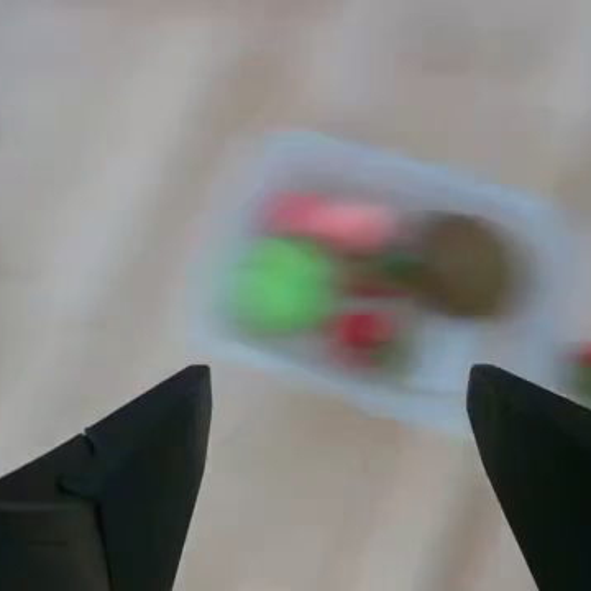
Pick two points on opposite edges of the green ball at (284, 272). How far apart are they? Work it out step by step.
Actual size ~ 4.8 cm
Edge pixels: (284, 240), (284, 332)
Apparent size = 332 - 240 = 92 px
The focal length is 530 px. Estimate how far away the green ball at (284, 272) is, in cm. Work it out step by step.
Distance = focal length * actual size / apparent size = 530 * 4.8 / 92 = 27.7 cm
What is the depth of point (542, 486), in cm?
8.0
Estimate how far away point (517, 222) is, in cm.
31.3
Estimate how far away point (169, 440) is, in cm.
8.1
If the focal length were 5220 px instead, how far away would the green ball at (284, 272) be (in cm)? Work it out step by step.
Distance = focal length * actual size / apparent size = 5220 * 4.8 / 92 = 272.3 cm
